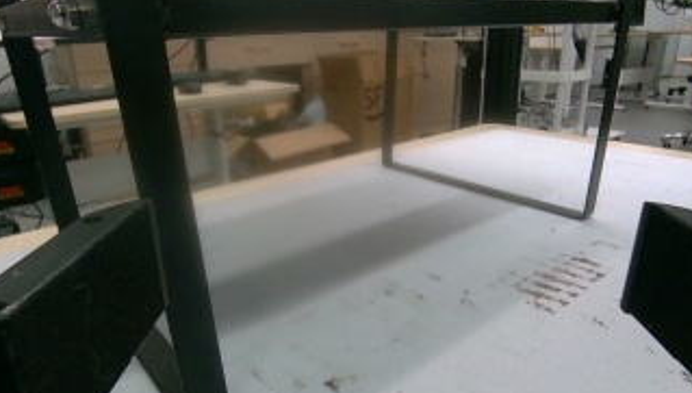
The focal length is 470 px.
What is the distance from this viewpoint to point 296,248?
0.31m

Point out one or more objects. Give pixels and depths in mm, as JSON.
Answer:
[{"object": "stand", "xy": [155, 157], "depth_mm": 132}]

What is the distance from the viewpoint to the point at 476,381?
19.1 cm

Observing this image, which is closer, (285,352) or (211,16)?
(211,16)

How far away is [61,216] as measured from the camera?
307mm

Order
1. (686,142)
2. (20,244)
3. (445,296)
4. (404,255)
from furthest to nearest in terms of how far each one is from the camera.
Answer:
1. (686,142)
2. (20,244)
3. (404,255)
4. (445,296)

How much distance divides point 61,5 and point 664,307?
0.522 feet

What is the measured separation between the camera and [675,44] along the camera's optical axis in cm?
384.0

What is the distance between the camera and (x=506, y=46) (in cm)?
128.5

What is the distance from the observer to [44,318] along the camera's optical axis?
0.06 metres

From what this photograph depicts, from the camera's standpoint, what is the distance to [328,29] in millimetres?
164

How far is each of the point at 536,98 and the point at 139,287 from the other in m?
2.92

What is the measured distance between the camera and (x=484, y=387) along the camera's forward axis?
0.19 meters

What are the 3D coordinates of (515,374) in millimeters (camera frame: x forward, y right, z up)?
(194, 70, -74)

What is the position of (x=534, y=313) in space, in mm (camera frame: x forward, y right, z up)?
(234, 94, -59)

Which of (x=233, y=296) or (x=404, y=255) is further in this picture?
(x=404, y=255)

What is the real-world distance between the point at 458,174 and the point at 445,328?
25.3cm

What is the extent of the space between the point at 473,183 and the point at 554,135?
0.806 feet
